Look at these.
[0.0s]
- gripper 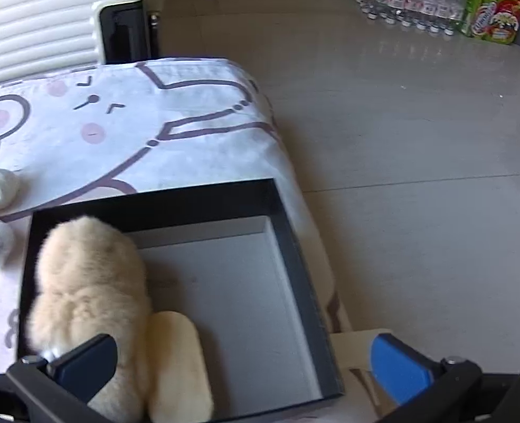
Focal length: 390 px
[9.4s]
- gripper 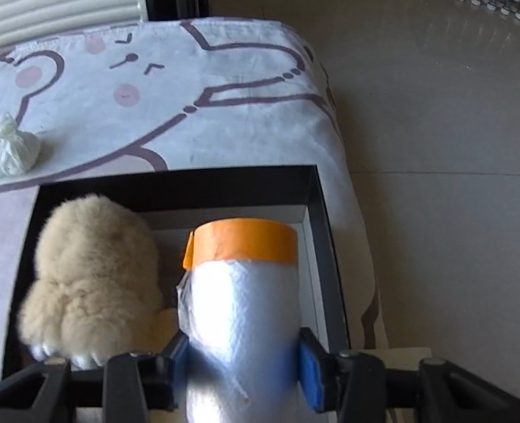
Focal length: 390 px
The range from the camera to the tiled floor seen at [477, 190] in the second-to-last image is 681 millimetres.
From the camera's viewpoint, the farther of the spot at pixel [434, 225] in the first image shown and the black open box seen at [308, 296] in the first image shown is the spot at pixel [434, 225] in the first image shown.
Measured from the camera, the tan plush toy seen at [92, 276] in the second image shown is 206 millimetres away.
